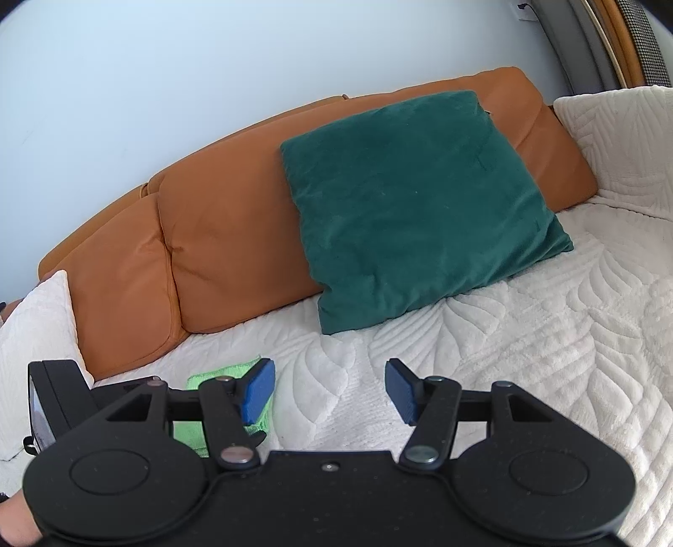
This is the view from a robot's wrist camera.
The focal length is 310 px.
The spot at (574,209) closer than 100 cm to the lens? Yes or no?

yes

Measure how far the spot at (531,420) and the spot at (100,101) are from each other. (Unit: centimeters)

123.1 cm

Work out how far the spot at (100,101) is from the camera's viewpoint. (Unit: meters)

0.686 m

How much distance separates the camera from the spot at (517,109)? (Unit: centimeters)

50.8 cm

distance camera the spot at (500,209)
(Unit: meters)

0.358 m

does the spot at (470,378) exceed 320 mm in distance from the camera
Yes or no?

no

